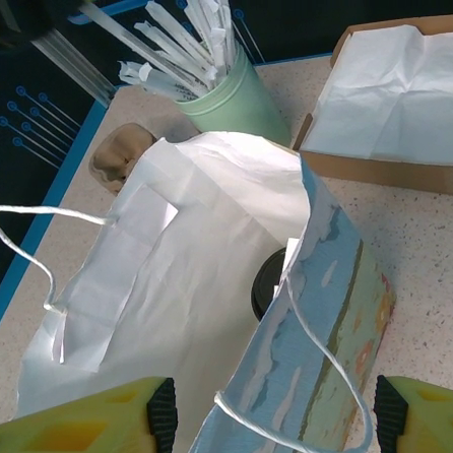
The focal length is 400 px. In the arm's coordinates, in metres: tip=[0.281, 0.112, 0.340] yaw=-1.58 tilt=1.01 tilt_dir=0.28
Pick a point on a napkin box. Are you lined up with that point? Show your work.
Napkin box: at (451, 180)
Going straight down, the gripper lands at: (427, 442)
Gap right in the image ≈ 0.072 m
Gap up in the image ≈ 0.245 m
Image right, in the arm's axes = (cos(yaw), sin(yaw)) = (cos(-1.58), sin(-1.58)) = (-0.009, -1.000)
Image up, in the arm's axes = (-sin(yaw), cos(yaw)) = (1.000, -0.009)
Move = gap right * image right + gap up * image up = 0.072 * (-0.009, -1.000) + 0.245 * (1.000, -0.009) = (0.244, -0.074) m
New position = tip + move = (0.281, 0.112) + (0.244, -0.074) = (0.525, 0.038) m
Distance to move = sqrt(0.244^2 + (-0.074)^2) = 0.255 m
Lined up (within 0.02 m)? 0.255 >= 0.02, so no
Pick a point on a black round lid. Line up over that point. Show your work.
Black round lid: at (268, 278)
Going straight down, the gripper lands at: (427, 442)
Gap right in the image ≈ -0.097 m
Gap up in the image ≈ 0.128 m
Image right, in the arm's axes = (cos(yaw), sin(yaw)) = (cos(-1.58), sin(-1.58)) = (-0.009, -1.000)
Image up, in the arm's axes = (-sin(yaw), cos(yaw)) = (1.000, -0.009)
Move = gap right * image right + gap up * image up = -0.097 * (-0.009, -1.000) + 0.128 * (1.000, -0.009) = (0.129, 0.096) m
New position = tip + move = (0.281, 0.112) + (0.129, 0.096) = (0.410, 0.208) m
Distance to move = sqrt(0.129^2 + 0.096^2) = 0.161 m
Already lined up (within 0.02 m)? 0.161 >= 0.02, so no
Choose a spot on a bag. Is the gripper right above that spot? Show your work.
Bag: at (157, 304)
Going straight down, the gripper lands at: (427, 442)
Gap right in the image ≈ -0.166 m
Gap up in the image ≈ 0.096 m
Image right, in the arm's axes = (cos(yaw), sin(yaw)) = (cos(-1.58), sin(-1.58)) = (-0.009, -1.000)
Image up, in the arm's axes = (-sin(yaw), cos(yaw)) = (1.000, -0.009)
Move = gap right * image right + gap up * image up = -0.166 * (-0.009, -1.000) + 0.096 * (1.000, -0.009) = (0.097, 0.165) m
New position = tip + move = (0.281, 0.112) + (0.097, 0.165) = (0.378, 0.277) m
Distance to move = sqrt(0.097^2 + 0.165^2) = 0.191 m
Lined up (within 0.02 m)? 0.191 >= 0.02, so no
